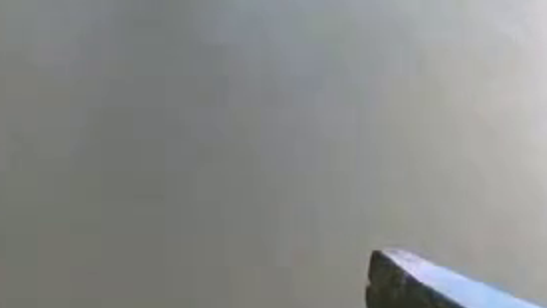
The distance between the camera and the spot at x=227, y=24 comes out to 0.279 m.
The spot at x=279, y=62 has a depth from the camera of 0.270 m.
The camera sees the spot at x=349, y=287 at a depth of 0.213 m.
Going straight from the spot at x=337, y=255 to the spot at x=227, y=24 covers 0.114 m.
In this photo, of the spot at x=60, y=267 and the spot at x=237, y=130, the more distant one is the spot at x=237, y=130.
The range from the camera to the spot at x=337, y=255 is 0.219 m.
